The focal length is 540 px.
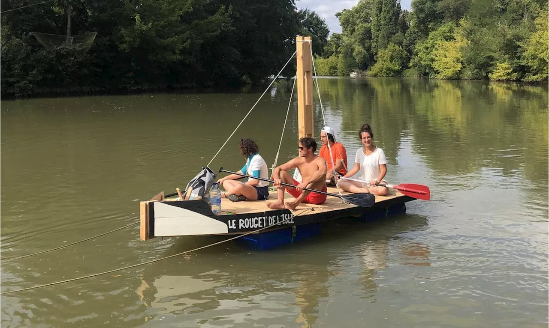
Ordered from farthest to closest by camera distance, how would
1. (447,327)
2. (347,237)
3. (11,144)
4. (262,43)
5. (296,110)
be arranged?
(262,43), (296,110), (11,144), (347,237), (447,327)

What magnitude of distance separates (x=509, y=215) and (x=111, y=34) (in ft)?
121

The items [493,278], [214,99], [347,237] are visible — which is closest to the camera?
[493,278]

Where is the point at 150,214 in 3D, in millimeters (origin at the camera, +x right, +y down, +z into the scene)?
(-1470, 599, 6379)

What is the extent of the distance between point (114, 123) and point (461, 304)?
17449 mm

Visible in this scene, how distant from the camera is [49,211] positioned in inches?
349

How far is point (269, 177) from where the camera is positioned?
10.6 meters

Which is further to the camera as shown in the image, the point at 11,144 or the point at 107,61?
the point at 107,61

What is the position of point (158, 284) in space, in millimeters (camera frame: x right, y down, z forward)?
(-1316, 1375, 6117)

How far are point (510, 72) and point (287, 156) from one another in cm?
4711

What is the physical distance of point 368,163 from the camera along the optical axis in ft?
28.9

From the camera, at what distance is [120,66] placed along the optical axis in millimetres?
41938

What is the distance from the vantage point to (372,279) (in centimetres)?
619

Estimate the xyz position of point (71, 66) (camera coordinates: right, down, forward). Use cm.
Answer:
(-1397, -673, 3703)

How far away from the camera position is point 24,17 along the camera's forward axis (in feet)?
115

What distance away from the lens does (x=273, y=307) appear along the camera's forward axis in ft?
18.3

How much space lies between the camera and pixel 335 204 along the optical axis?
7875 mm

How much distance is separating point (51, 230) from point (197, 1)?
38.5m

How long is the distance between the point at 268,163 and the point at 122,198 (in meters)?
4.29

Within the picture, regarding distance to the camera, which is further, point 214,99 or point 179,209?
point 214,99

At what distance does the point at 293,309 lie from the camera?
5520 millimetres

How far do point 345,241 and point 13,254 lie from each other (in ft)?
14.5

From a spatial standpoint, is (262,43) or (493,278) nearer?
(493,278)
